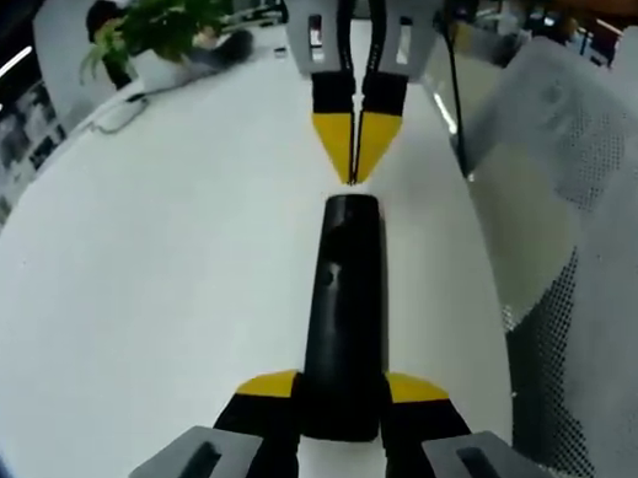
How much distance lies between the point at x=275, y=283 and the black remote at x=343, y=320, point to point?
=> Straight line: 5.7 centimetres.
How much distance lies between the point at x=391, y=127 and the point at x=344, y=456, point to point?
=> Straight line: 16.7 centimetres.
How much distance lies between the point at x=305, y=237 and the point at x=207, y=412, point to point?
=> Straight line: 12.8 centimetres.
